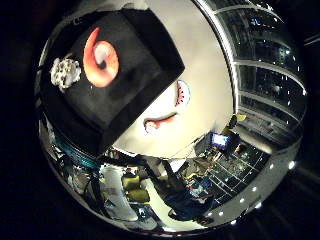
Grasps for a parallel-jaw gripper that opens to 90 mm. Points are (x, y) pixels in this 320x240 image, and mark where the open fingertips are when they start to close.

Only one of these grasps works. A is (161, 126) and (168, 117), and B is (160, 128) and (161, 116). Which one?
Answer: B

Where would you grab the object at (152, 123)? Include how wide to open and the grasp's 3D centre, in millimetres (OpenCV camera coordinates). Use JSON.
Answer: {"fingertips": [[157, 116], [160, 128]], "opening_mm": 75, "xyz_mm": [-51, 114, 360]}

